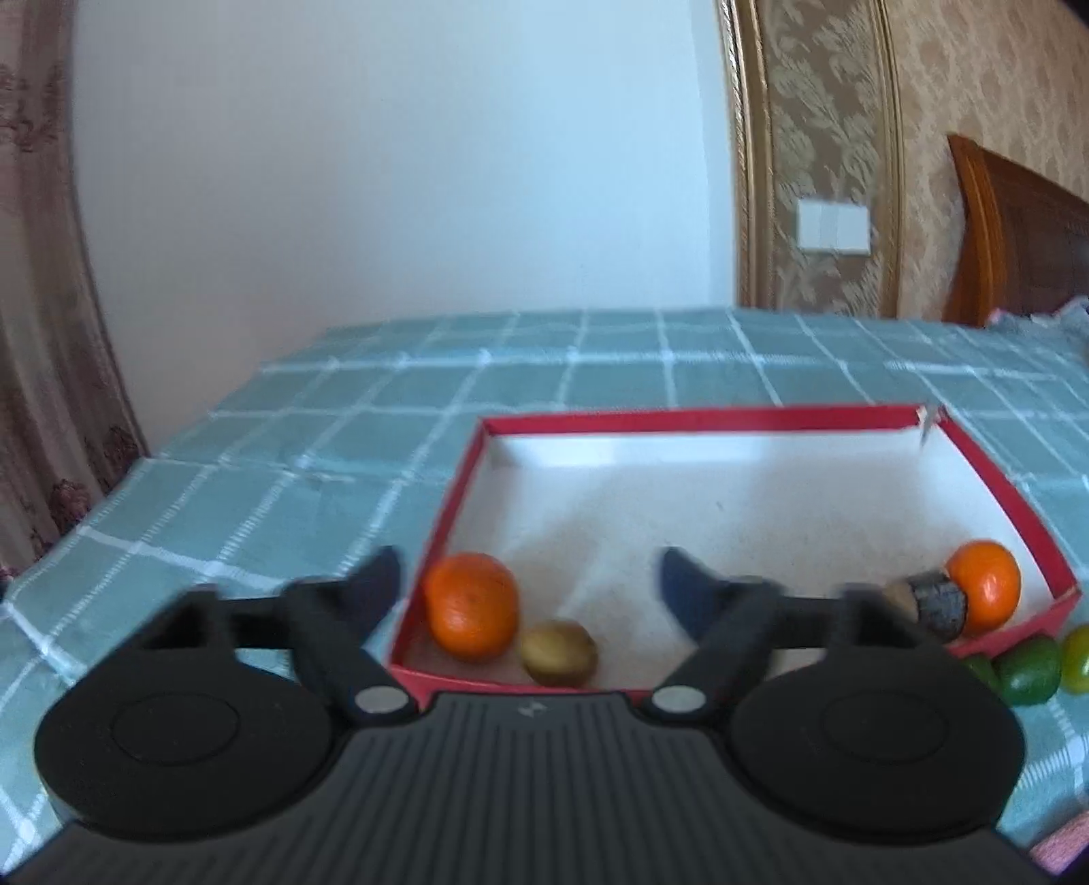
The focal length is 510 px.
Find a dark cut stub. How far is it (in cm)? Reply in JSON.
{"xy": [936, 602], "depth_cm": 14.5}
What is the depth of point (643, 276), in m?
0.84
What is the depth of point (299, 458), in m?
0.36
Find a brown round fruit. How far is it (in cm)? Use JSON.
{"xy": [559, 652], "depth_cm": 16.4}
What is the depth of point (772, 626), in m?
0.08
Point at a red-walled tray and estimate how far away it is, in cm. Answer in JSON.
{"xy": [689, 416], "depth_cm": 30.0}
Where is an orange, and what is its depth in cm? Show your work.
Pixel: (471, 605)
Edge pixels: (425, 614), (519, 600)
Apparent size = √((519 - 425)² + (614 - 600)²) = 95 px
Physical size ≈ 3.6 cm
Depth = focal length · physical size / apparent size = 510 · 3.6 / 95 = 19.3 cm
